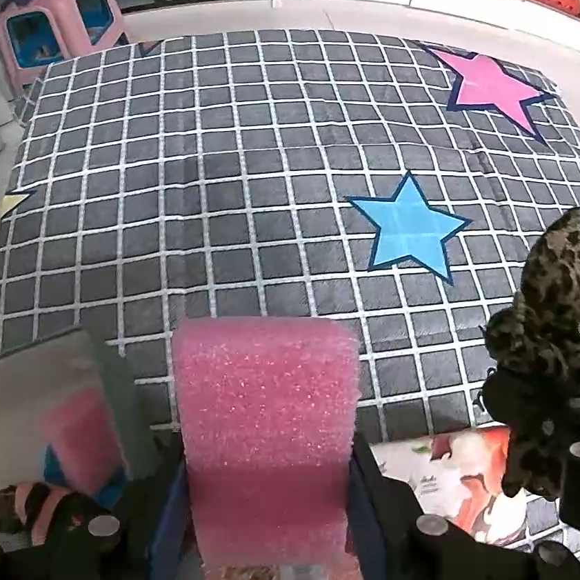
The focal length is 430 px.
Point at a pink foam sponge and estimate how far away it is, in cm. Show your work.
Position in the image: (267, 390)
Edge pixels: (184, 443), (351, 438)
Apparent span = √((351 - 184)² + (443 - 438)²) = 167 px
Physical span ≈ 4.2 cm
Distance = focal length × physical span / apparent span = 430 × 4.2 / 167 = 10.8 cm
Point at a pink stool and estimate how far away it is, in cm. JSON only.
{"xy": [71, 18], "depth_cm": 87.3}
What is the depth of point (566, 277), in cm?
13.3
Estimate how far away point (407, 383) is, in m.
0.345
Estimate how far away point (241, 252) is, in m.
0.376
